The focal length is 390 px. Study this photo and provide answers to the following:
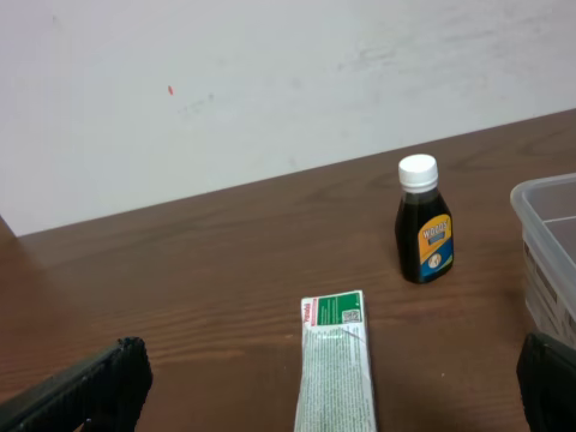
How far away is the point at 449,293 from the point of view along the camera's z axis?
321 millimetres

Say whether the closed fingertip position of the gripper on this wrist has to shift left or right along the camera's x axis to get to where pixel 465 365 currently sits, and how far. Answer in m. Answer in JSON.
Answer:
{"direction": "right", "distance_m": 0.115}

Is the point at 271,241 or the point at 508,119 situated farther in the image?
the point at 508,119

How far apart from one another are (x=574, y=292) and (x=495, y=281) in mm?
151

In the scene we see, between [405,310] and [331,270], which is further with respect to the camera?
[331,270]

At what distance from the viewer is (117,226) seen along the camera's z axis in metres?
0.63

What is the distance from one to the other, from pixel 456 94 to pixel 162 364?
51.4 cm

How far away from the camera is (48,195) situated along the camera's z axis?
667mm

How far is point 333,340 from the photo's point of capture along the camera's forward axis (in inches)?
10.84

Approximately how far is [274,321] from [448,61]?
1.412ft

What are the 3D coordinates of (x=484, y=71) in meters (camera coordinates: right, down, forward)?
(0.282, -0.208, 0.534)

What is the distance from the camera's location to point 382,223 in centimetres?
43.8

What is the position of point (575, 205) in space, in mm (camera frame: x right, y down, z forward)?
(202, -7, 254)

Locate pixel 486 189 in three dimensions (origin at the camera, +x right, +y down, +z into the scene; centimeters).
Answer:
(23.4, -3.2, 43.9)

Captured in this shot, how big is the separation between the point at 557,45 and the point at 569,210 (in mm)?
390

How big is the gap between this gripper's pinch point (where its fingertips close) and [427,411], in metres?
0.19

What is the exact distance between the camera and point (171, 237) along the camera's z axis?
1.810 feet

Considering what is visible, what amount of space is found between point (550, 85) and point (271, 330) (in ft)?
1.75

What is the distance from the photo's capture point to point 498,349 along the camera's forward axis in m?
0.26

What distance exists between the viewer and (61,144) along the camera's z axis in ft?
2.04

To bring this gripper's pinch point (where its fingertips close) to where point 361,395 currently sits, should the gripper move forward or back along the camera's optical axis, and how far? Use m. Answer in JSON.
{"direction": "forward", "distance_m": 0.139}

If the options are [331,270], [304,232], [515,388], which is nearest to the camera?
[515,388]

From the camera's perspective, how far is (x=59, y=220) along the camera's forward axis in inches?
27.22

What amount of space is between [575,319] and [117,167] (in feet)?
2.06

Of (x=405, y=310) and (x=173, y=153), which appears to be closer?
(x=405, y=310)

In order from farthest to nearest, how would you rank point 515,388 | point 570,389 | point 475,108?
point 475,108, point 515,388, point 570,389

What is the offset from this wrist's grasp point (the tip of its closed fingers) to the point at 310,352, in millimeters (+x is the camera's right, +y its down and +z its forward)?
(8, 61, 176)
